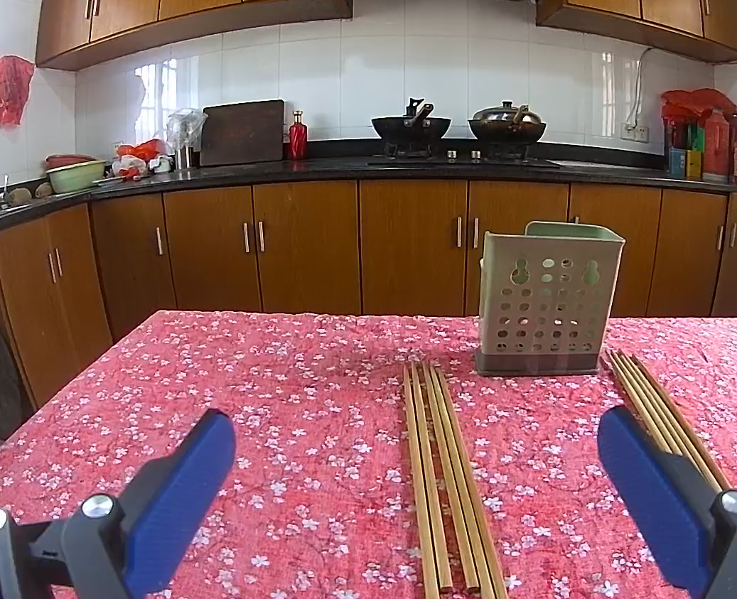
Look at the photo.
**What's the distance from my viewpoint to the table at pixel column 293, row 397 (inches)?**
15 inches.

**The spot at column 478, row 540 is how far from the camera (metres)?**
0.22 metres.

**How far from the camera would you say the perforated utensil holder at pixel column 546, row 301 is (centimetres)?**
38 centimetres.

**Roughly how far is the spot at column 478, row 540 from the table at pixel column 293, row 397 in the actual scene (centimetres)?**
22 centimetres.

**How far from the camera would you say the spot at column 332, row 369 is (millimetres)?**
440 millimetres.

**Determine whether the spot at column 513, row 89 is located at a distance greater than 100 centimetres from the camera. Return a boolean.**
True

